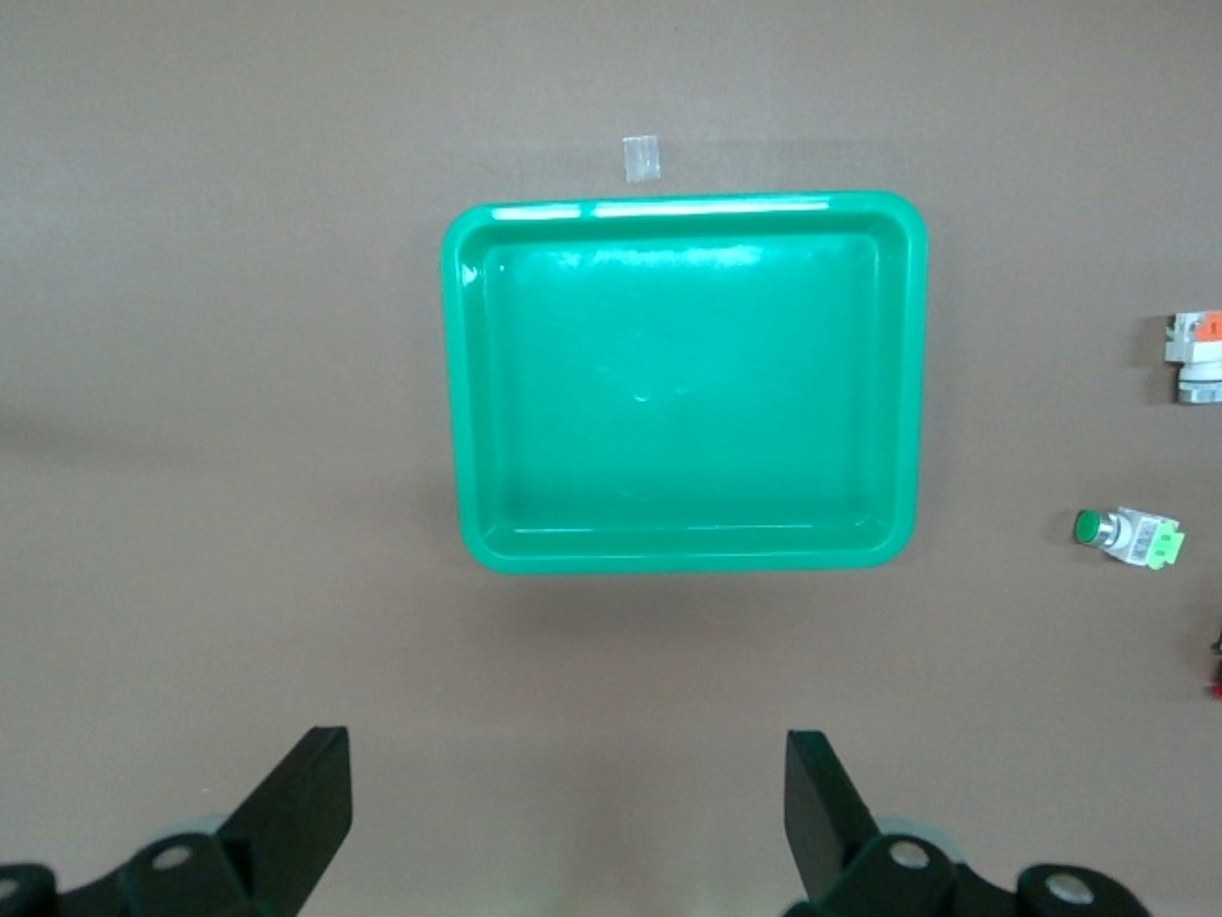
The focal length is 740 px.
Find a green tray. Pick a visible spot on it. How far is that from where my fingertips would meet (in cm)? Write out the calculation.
Where the fingertips would meet: pixel (570, 746), depth: about 16.4 cm
Green tray: pixel (684, 373), depth: about 55.0 cm
Ahead = object depth - fingertip depth = 55.0 - 16.4 = 38.6 cm
Right of the fingertips: about 6.0 cm
Down from the fingertips: about -13.1 cm
Straight-line distance = sqrt(ahead^2 + right^2 + down^2) = sqrt(38.6^2 + 6.0^2 + (-13.1)^2) = 41.2 cm
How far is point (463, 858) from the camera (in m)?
0.664
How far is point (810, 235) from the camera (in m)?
0.524
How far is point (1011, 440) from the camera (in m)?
0.552
